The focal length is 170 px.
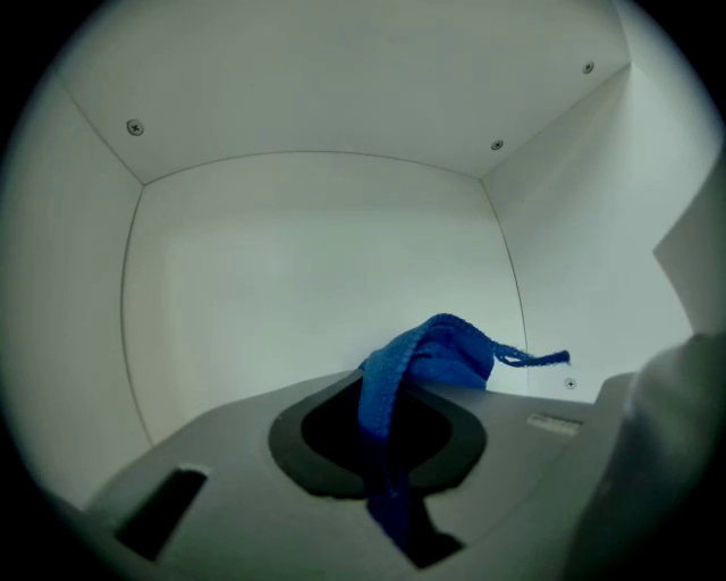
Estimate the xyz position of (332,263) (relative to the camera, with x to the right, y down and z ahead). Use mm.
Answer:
(-23, -17, 112)

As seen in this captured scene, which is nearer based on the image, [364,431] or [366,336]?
[364,431]

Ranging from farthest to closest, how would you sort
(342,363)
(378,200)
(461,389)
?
(378,200) → (342,363) → (461,389)

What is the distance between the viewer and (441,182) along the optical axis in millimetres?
158

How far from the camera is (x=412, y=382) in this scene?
8.5cm

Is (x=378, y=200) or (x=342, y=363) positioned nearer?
(x=342, y=363)

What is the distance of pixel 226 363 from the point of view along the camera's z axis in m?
0.08

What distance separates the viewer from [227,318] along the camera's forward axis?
88mm

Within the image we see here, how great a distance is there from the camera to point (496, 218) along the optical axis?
0.18 meters

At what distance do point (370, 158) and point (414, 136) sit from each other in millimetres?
45

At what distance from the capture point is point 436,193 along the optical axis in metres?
0.15

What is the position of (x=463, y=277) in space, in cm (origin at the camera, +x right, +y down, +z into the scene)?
(8.7, -1.1, 14.5)

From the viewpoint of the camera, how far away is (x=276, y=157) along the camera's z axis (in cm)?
11.0

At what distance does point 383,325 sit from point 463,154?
19.5 cm

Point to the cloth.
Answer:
[437,353]

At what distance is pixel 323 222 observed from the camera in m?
0.12

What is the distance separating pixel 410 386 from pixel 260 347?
9.0 centimetres

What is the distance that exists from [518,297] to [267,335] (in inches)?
10.22
